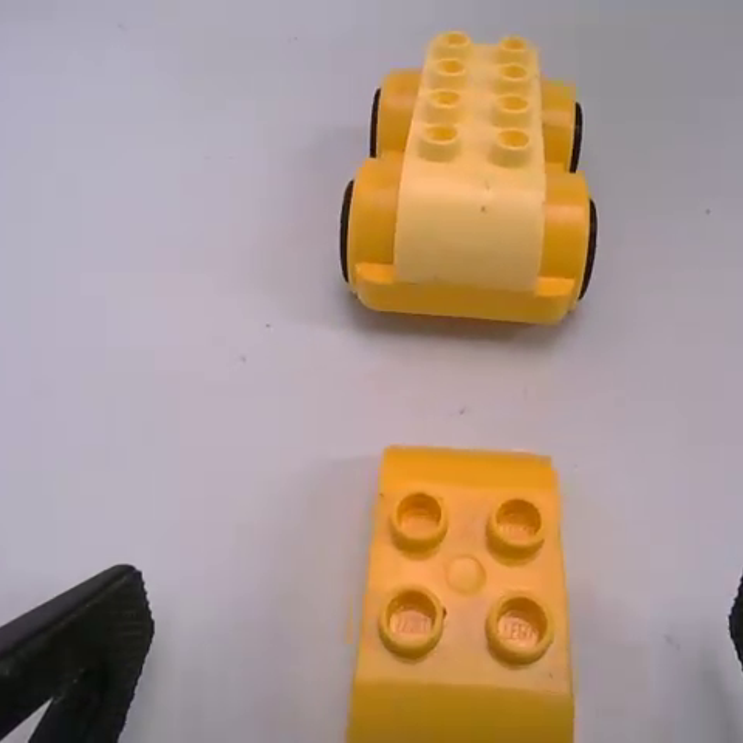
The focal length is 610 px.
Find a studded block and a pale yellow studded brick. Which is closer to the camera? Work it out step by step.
Studded block: pixel (463, 595), depth ≈ 9.2 cm
Pale yellow studded brick: pixel (472, 188), depth ≈ 13.1 cm
Compare the depths: 9.2 < 13.1
Closer: studded block
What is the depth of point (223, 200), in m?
0.186
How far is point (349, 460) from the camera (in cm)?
13.1
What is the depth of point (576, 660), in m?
0.108
